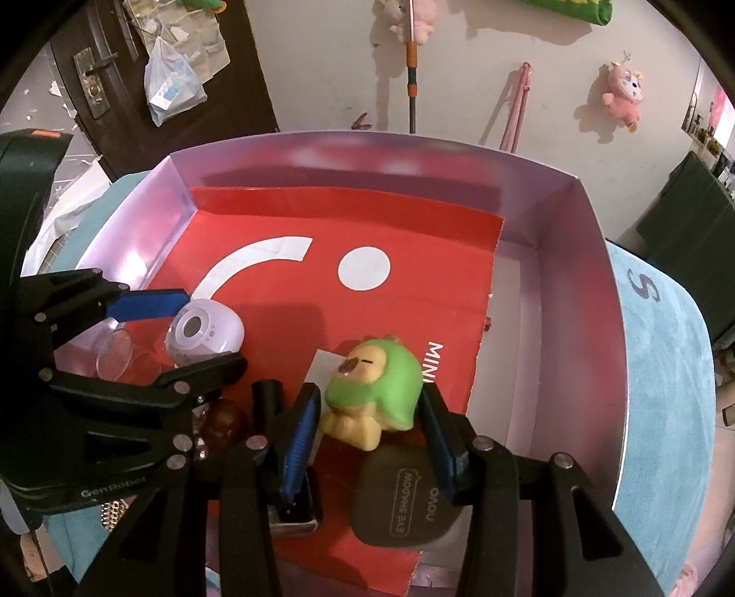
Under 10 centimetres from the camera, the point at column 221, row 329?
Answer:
No
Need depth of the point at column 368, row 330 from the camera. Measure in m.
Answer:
0.153 metres
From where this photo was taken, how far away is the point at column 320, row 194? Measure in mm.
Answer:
172 millimetres
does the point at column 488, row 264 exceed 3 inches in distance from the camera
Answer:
Yes
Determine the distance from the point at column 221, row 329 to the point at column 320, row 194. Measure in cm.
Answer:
10.6 centimetres
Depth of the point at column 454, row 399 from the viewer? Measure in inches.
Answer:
5.1 inches
